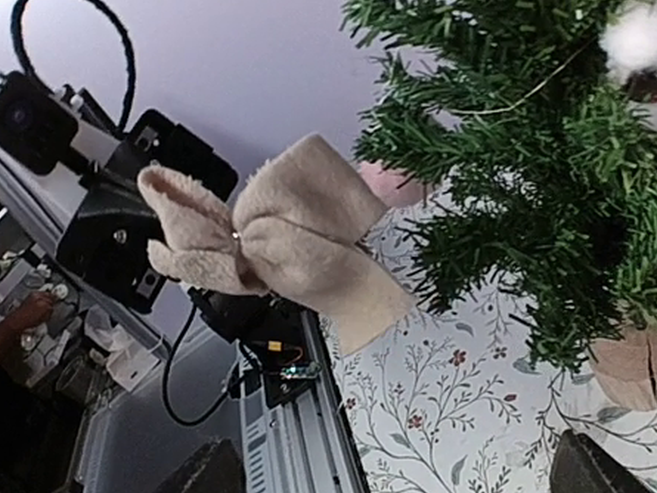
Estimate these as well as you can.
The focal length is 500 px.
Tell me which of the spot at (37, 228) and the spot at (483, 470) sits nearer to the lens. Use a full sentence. Out of the spot at (37, 228) and the spot at (483, 470), closest to the camera is the spot at (483, 470).
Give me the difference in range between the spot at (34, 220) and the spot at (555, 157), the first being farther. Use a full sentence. The depth gap between the spot at (555, 157) and the farther spot at (34, 220) is 51.1 centimetres.
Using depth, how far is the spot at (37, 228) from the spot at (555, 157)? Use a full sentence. The estimated distance from the spot at (555, 157) to the spot at (37, 228) is 78.5 centimetres.
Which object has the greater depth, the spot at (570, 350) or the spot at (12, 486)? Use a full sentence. Between the spot at (12, 486) and the spot at (570, 350), the one that lies farther from the camera is the spot at (12, 486).
